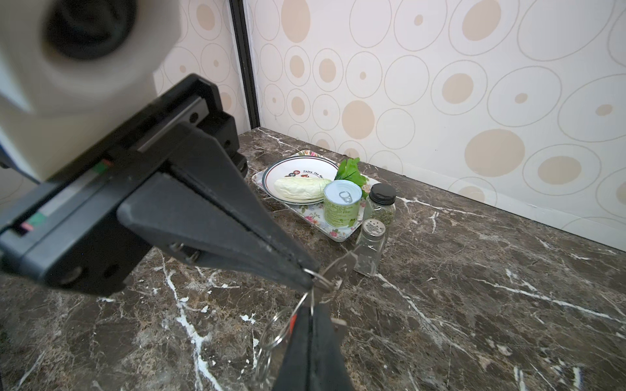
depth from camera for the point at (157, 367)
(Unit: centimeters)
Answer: 26.8 cm
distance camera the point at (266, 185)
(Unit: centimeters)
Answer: 52.0 cm
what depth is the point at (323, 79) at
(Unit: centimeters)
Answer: 65.3 cm
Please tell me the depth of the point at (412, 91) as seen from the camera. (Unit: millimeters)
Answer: 529 mm
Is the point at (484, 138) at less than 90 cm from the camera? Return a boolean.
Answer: true
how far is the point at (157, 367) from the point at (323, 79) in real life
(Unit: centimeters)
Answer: 68.4 cm
